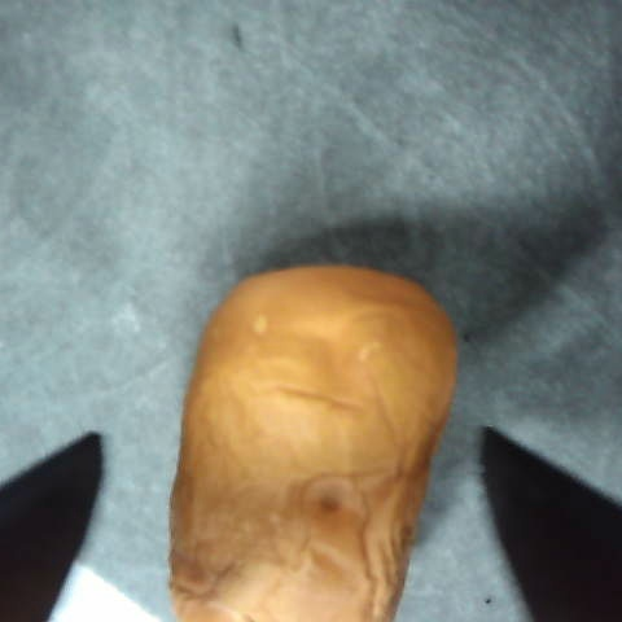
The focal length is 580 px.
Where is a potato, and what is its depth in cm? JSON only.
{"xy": [319, 401], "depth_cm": 9.1}
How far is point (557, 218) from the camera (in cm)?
12.2
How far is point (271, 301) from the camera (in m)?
0.10
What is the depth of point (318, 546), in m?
0.09
